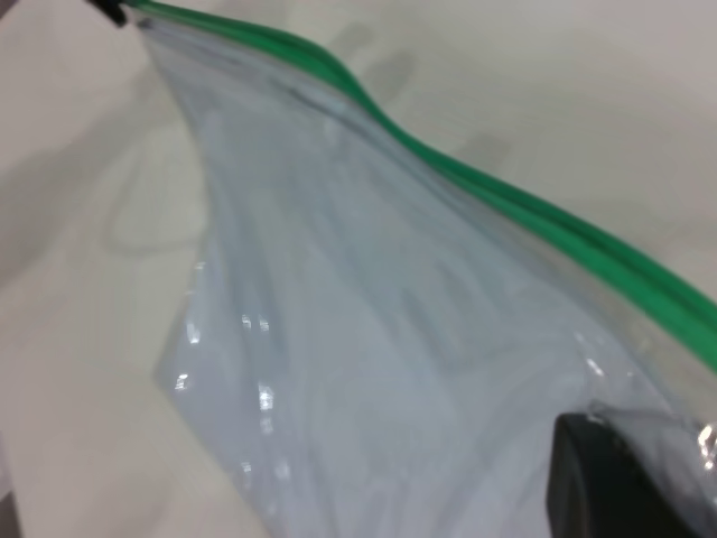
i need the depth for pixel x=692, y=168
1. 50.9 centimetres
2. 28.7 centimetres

2

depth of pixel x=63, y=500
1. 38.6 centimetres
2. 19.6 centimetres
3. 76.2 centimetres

1

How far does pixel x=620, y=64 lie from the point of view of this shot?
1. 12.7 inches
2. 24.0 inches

1

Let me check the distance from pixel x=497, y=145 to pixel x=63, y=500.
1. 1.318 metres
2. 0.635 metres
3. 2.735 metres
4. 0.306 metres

4

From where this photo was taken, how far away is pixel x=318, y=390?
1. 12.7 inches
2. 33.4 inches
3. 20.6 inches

1

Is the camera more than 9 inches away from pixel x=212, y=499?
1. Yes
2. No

1

